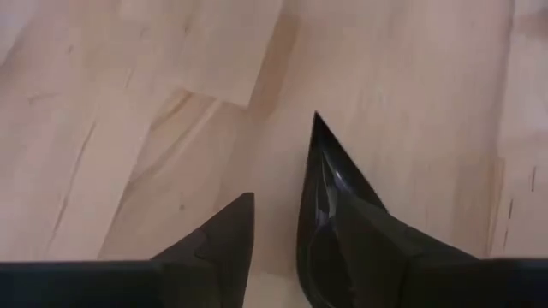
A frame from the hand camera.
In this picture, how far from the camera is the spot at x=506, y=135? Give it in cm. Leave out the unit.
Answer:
15.2
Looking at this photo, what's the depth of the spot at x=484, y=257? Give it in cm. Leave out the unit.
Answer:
13.8
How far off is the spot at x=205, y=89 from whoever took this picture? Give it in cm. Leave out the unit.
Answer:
15.4
